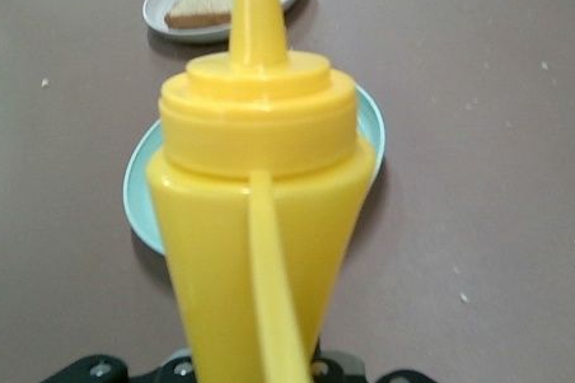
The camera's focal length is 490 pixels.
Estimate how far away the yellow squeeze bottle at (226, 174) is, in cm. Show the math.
Actual size ≈ 3.6 cm
Endpoints: (151, 162), (363, 197)
Size in the image = √((363 - 151)² + (197 - 162)²) = 215 px
Depth = focal length · actual size / size in the image = 490 · 3.6 / 215 = 8.2 cm
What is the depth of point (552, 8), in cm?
46.1
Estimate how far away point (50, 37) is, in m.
0.62
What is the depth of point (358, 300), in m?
0.29
